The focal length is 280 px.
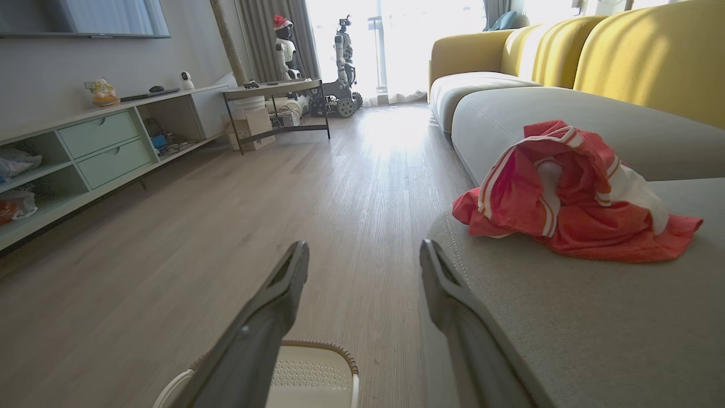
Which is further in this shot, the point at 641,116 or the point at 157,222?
the point at 157,222

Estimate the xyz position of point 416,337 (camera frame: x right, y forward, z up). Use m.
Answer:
(0.129, 0.656, -0.313)

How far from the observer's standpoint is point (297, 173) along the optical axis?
5.858 ft

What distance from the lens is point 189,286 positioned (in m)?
0.924

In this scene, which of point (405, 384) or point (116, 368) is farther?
point (116, 368)

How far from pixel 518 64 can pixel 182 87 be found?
2.758 m

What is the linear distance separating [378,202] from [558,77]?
1.284 metres

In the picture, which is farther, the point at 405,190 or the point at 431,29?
the point at 431,29

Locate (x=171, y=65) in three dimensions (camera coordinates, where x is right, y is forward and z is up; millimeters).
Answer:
(-1578, 2309, 1150)

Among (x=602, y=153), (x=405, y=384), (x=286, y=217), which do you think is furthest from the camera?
(x=286, y=217)

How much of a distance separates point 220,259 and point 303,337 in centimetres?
52.4

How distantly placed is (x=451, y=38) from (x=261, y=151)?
2008 mm

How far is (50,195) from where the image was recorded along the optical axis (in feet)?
4.390

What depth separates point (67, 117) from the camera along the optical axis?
1.527 meters

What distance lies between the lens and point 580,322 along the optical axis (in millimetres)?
249

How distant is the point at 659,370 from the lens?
19.8 cm

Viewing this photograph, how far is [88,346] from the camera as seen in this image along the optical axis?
2.434 ft

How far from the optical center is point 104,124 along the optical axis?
139.5 centimetres

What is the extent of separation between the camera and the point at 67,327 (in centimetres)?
81.3

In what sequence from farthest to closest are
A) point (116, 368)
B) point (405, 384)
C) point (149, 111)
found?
point (149, 111) > point (116, 368) > point (405, 384)

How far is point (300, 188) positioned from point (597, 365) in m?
1.434

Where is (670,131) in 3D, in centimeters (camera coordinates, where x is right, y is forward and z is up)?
(73.9, 64.3, 17.2)

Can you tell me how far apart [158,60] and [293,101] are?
4.444 feet
